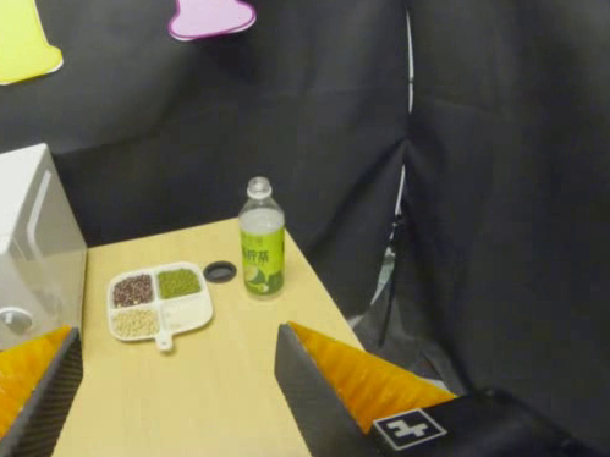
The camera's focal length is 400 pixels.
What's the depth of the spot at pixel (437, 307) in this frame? approx. 111.5 centimeters
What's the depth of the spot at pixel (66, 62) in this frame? approx. 56.1 centimeters
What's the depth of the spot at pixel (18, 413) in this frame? approx. 7.1 centimeters
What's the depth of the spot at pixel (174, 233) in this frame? approx. 72.8 centimeters
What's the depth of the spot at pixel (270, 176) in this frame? approx. 88.1 centimeters
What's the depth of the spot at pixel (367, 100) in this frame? approx. 86.6 centimeters
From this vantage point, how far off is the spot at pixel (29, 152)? approx. 49.6 centimeters
